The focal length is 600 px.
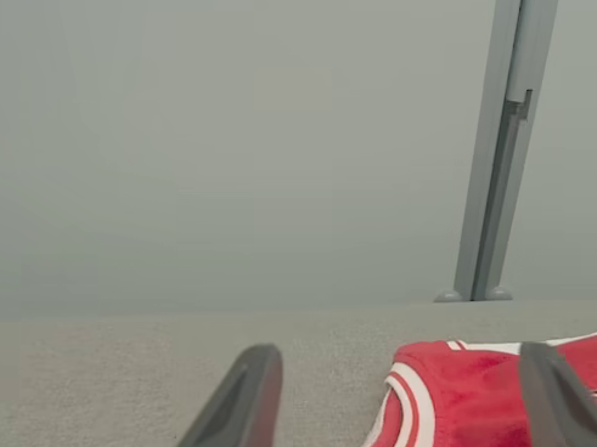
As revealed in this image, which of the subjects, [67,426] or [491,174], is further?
[491,174]

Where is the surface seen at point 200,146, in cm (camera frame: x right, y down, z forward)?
(-10.0, -7.9, 66.7)

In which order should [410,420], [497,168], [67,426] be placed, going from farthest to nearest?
[497,168] → [67,426] → [410,420]

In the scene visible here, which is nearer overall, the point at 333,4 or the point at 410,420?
the point at 410,420

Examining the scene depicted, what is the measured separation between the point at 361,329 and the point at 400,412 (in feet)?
0.435

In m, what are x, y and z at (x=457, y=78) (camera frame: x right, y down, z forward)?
(0.177, -0.163, 0.671)

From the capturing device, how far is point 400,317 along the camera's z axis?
43.4cm

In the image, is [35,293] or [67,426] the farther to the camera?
[35,293]

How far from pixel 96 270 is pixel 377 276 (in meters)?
0.317

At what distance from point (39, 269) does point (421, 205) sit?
0.426 metres

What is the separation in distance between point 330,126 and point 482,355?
1.332 ft

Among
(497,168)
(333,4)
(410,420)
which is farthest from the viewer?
(497,168)

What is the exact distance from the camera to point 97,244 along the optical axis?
27.27 inches

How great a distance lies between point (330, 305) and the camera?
0.746 metres

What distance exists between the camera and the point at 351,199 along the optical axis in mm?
707

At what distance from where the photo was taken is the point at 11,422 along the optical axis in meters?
0.316

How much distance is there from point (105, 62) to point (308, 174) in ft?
0.739

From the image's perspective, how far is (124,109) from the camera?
2.125 ft

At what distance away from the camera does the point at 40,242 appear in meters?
0.684

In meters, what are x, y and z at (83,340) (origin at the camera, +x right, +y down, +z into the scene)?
(-0.133, 0.074, 0.400)

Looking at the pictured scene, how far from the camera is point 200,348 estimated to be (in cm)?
38.9

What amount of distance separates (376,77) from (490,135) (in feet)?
0.511

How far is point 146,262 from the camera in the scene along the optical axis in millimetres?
706
